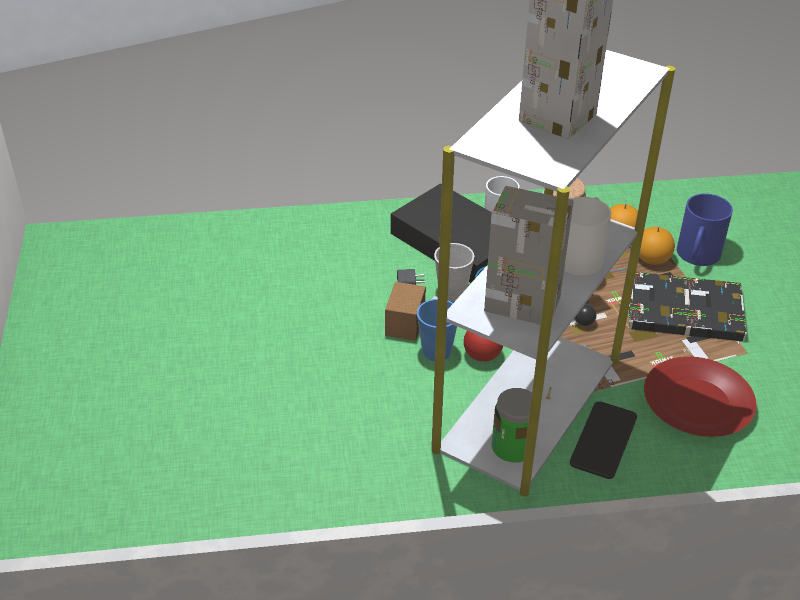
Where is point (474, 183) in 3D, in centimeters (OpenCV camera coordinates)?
(24.4, -38.1, 362.2)

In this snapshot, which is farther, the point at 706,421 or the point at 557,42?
the point at 706,421

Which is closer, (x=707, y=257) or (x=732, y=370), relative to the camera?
(x=732, y=370)

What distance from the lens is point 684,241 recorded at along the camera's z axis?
210.1cm

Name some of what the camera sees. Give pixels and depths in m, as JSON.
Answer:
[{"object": "phone", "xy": [603, 440], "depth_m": 1.768}, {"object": "plate", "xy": [700, 396], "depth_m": 1.847}]

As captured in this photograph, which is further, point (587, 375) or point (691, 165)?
point (691, 165)

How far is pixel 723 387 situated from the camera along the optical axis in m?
1.86

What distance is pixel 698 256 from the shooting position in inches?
82.55

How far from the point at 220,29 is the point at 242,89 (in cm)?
47.6

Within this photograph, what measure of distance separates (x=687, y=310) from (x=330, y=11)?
2.91m

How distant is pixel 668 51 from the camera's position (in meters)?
4.29

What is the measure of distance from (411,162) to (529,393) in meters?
2.11

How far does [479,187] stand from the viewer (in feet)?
11.83

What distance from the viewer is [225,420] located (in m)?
1.80

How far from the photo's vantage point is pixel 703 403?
183.5 cm

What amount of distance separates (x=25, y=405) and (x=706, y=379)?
3.738 ft

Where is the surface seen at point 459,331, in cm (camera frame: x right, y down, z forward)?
(10.6, 5.6, 196.8)

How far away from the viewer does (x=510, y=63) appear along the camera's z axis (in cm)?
420.9
